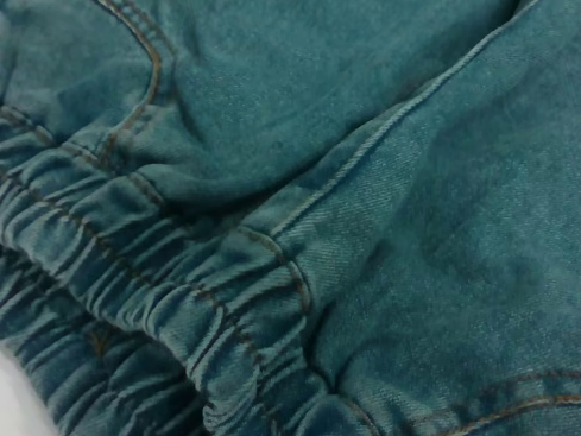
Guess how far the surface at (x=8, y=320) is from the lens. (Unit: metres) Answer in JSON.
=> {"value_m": 0.207}
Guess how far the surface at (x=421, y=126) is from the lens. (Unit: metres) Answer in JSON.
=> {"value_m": 0.259}
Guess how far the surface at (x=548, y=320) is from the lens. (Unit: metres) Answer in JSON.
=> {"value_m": 0.240}
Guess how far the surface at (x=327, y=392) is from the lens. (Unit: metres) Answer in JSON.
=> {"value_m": 0.213}
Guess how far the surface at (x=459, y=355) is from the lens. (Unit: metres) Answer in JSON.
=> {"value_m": 0.228}
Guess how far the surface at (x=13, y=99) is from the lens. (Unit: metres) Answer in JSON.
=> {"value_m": 0.252}
